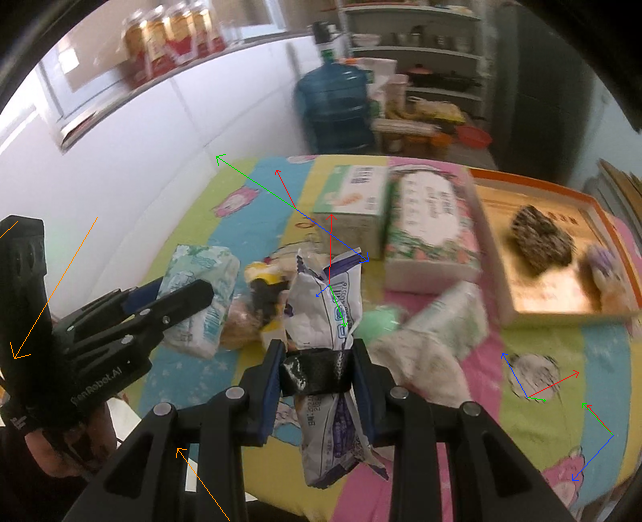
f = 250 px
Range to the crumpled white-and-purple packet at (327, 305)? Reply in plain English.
The crumpled white-and-purple packet at (327, 305) lies at roughly 0.106m from the camera.
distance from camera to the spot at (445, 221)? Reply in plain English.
Judging by eye, the spot at (445, 221) is 0.200m from the camera.
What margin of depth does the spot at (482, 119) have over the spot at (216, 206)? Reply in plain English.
The depth gap between the spot at (216, 206) and the farther spot at (482, 119) is 0.857m.
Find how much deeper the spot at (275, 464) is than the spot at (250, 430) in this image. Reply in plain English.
Taking the spot at (250, 430) as the reference, the spot at (275, 464) is farther away by 0.106m.
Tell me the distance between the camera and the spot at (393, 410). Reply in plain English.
The spot at (393, 410) lies at roughly 0.072m from the camera.
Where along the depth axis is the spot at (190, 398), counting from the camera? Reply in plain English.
From the lens, the spot at (190, 398) is about 0.217m away.
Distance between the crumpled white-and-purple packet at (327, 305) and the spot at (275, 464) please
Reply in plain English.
The distance separating the crumpled white-and-purple packet at (327, 305) and the spot at (275, 464) is roughly 0.170m.
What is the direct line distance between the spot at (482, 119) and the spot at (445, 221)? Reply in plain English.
The distance from the spot at (482, 119) to the spot at (445, 221) is 1.944m.
